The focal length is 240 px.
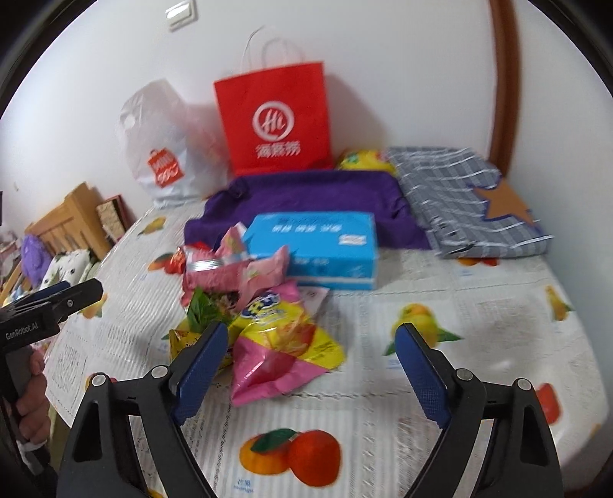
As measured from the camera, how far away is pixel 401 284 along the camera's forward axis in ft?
0.877

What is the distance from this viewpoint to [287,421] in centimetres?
16.4

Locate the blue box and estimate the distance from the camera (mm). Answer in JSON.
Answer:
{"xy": [318, 249], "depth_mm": 241}

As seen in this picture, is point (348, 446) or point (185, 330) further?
point (185, 330)

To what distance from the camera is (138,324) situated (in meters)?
0.248

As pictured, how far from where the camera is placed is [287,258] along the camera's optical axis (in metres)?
0.236

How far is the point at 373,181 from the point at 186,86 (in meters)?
0.538

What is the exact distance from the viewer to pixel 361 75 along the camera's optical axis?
40.6 centimetres

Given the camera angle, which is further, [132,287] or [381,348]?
[132,287]

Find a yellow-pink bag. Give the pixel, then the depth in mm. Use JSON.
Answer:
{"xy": [291, 345], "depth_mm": 178}

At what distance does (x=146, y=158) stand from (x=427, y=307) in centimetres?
63.3

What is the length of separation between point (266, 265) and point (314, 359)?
9.8cm

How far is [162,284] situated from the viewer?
308mm

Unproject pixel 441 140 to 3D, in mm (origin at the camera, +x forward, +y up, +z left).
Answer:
(487, 314, -337)

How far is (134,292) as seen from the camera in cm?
29.9

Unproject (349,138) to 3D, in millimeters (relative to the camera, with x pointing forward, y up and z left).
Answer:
(522, 305, -95)

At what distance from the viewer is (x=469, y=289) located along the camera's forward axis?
0.245 m

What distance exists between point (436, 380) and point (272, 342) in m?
0.125

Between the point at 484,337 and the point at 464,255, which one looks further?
the point at 464,255
